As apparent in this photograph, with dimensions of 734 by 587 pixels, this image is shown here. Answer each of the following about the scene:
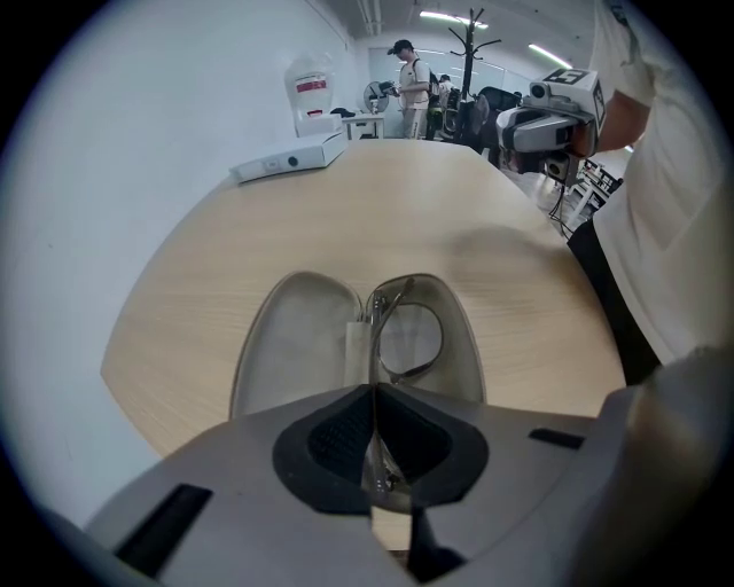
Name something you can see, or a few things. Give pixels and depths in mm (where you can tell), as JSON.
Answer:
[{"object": "person", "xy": [410, 86]}, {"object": "white flat box", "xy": [287, 159], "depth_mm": 365}, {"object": "open grey glasses case", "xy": [295, 343]}]

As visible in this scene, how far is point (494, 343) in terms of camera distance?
14.8cm

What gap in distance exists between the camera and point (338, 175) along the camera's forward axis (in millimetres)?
360

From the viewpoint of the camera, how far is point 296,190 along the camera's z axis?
0.333 m

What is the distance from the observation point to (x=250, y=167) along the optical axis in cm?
37.7

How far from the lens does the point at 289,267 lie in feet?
0.695

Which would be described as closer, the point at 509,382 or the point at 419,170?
the point at 509,382

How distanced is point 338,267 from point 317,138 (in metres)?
0.488

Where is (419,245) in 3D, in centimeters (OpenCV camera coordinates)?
(6.6, -6.4, 22.0)

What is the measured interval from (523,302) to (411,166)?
40.9cm

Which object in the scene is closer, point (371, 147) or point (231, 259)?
point (231, 259)

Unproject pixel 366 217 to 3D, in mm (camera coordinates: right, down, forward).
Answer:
(-5, -122, 259)

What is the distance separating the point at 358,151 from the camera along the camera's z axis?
473mm

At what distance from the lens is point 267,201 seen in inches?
12.64

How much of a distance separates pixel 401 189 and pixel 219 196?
547 millimetres

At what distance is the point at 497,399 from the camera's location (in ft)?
0.395

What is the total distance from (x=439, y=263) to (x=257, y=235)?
290 mm

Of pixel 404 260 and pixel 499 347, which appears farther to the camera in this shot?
pixel 404 260
